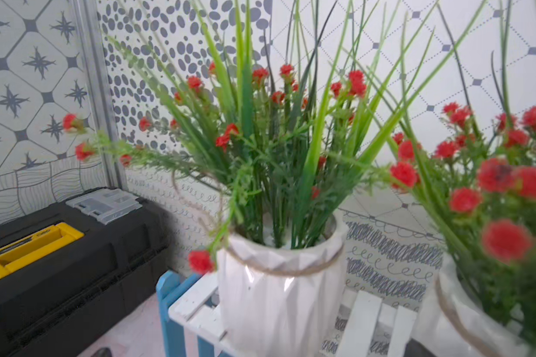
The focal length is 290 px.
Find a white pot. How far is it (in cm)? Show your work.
Position in the image: (279, 306)
Edges: (221, 308), (344, 282)
Size in pixels = sqrt((344 - 221)^2 + (308 - 282)^2) = 126 px
Real size: about 8.6 cm
Distance from the camera = focal length * real size / size in pixels = 290 * 8.6 / 126 = 19.8 cm
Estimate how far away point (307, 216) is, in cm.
18.4
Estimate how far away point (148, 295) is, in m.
0.60
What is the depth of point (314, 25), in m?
0.35
